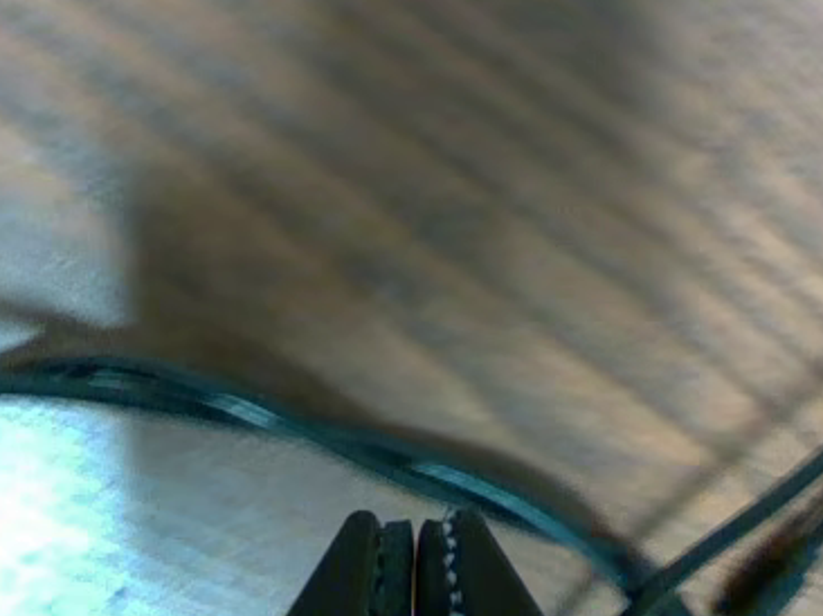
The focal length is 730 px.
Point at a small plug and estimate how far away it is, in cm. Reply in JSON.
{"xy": [758, 594], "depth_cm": 16.8}
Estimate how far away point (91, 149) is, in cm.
12.0
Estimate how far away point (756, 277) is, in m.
0.159
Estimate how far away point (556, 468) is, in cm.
15.0
